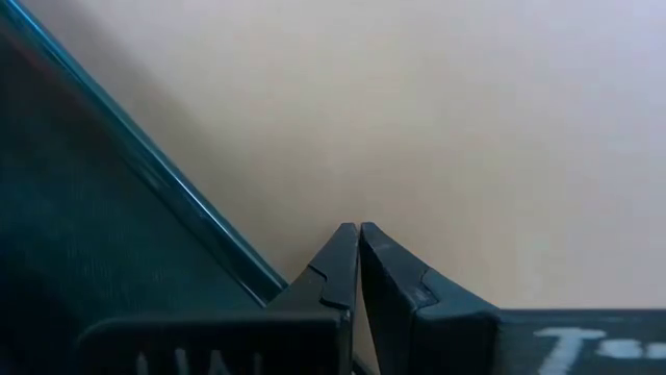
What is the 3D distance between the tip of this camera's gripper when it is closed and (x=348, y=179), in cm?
2.3

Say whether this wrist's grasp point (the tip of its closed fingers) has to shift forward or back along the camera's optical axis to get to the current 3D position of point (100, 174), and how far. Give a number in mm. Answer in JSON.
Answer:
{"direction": "forward", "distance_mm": 30}

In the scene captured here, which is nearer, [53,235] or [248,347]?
[248,347]

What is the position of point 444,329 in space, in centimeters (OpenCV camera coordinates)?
(1.6, 2.0, 4.7)

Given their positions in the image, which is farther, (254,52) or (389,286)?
(254,52)

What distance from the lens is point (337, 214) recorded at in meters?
0.12

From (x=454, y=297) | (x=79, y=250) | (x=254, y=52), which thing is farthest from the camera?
(x=79, y=250)

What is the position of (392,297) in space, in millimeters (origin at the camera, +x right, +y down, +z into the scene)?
(13, 22, 69)

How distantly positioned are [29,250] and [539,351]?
0.608 feet

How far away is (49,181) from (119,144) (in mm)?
36

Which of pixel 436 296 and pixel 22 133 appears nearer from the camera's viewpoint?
pixel 436 296

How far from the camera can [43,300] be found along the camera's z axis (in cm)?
14.4

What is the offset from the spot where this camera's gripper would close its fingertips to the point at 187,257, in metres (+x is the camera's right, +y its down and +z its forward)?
(-0.070, 0.010, 0.030)

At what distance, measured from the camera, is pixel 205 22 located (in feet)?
0.38

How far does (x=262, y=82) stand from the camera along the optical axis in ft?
0.38

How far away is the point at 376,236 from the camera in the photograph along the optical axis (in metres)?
0.09

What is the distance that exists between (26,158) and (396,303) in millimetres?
160

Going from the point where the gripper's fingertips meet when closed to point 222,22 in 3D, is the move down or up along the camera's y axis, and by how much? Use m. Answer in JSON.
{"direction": "up", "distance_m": 0.075}

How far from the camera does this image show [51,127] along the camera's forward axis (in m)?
0.14

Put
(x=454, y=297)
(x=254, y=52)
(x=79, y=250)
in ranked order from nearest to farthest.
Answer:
(x=454, y=297) → (x=254, y=52) → (x=79, y=250)

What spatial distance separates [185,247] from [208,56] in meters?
0.07

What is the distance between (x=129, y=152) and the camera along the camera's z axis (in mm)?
136

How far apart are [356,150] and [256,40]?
0.05 metres

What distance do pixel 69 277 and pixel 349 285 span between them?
0.463 feet

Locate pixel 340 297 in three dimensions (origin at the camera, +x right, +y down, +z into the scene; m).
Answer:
(0.002, 0.020, 0.062)

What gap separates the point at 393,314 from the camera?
6.9cm

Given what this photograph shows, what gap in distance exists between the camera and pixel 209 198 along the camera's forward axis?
0.13 meters
